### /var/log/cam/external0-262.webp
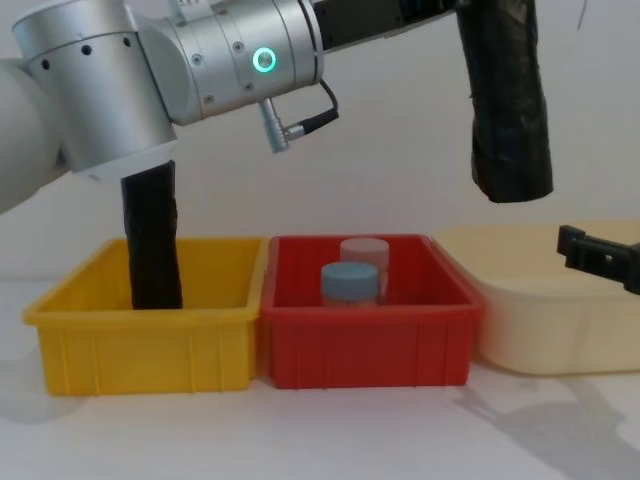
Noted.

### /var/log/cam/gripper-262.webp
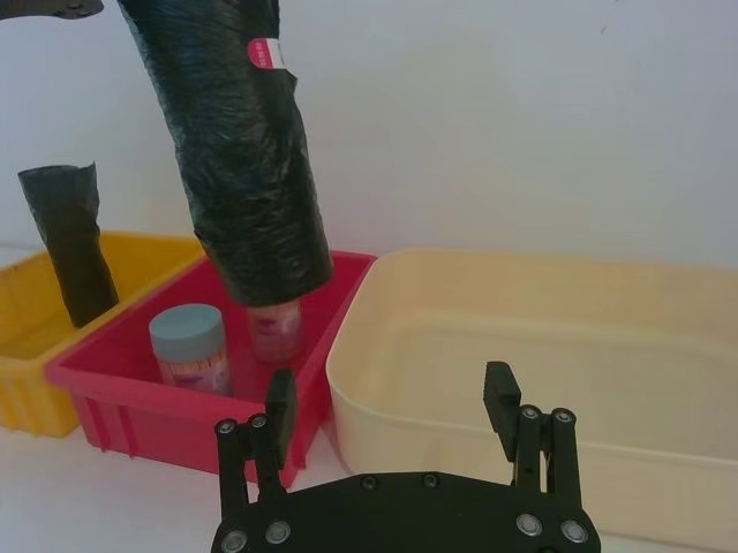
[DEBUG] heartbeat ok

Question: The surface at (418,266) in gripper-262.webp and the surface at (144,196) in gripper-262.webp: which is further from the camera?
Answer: surface at (144,196) in gripper-262.webp

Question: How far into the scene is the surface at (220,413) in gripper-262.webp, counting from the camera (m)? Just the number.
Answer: 0.267

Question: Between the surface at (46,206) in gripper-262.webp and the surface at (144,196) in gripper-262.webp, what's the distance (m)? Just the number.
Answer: 0.166

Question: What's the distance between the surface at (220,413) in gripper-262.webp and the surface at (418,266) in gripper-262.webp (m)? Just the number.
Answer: 0.265

